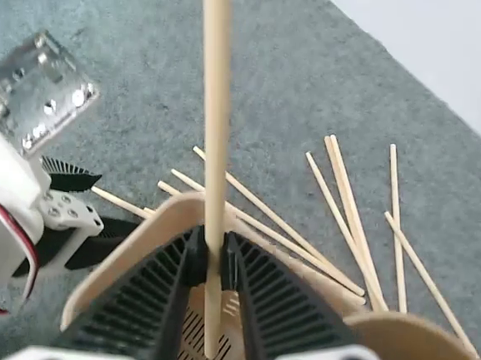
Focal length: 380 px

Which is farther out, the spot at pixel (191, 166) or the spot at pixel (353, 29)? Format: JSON {"answer": "spot at pixel (353, 29)"}
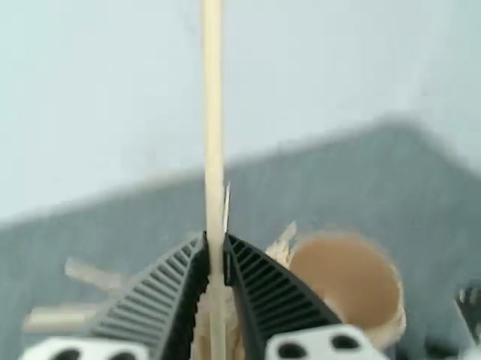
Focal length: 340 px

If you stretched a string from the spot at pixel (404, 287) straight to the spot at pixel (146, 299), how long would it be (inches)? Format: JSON {"answer_in": 17}
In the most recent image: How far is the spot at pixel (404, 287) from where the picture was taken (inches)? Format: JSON {"answer_in": 17}
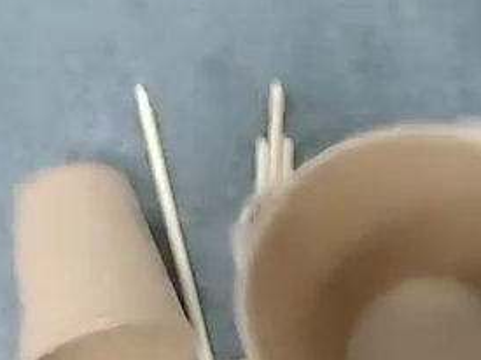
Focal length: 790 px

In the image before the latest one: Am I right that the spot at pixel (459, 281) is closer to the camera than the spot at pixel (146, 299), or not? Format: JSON {"answer": false}
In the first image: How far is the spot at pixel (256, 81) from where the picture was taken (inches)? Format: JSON {"answer_in": 17}
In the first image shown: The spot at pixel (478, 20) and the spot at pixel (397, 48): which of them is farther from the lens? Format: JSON {"answer": "spot at pixel (397, 48)"}
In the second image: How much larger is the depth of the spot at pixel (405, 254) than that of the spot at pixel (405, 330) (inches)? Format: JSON {"answer_in": 3}
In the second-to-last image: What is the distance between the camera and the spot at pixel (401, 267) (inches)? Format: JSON {"answer_in": 18}
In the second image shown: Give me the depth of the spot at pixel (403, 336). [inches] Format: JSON {"answer_in": 15}
